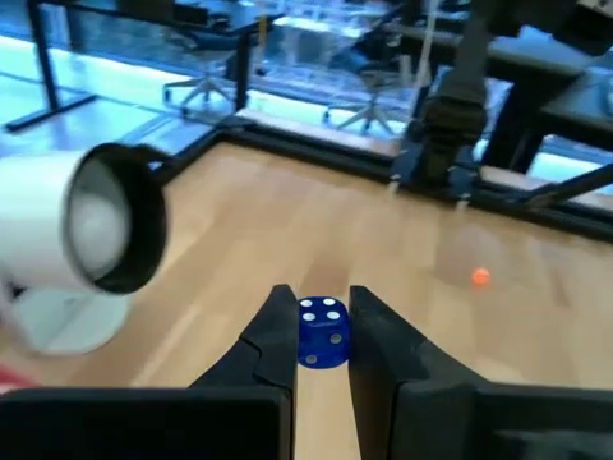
Along the camera's viewing axis, the spot at x=220, y=289 is 43.6 centimetres out.
The Euclidean distance from the spot at x=272, y=381 to the spot at x=220, y=289 measures 38.8 centimetres.
From the lens, the spot at x=72, y=133 is about 263.8 centimetres away.
In this image, the depth of the spot at x=515, y=283 is roughly 53.7 centimetres.
The camera depth at the spot at x=272, y=381 is 6.0 centimetres.
Comparing the spot at x=133, y=330 and the spot at x=359, y=314, the smaller distance from the camera belongs to the spot at x=359, y=314.
The depth of the spot at x=429, y=224 is 61.7 centimetres.
The 3D distance between the spot at x=515, y=283 and the spot at x=72, y=133 comes to 287.6 centimetres.
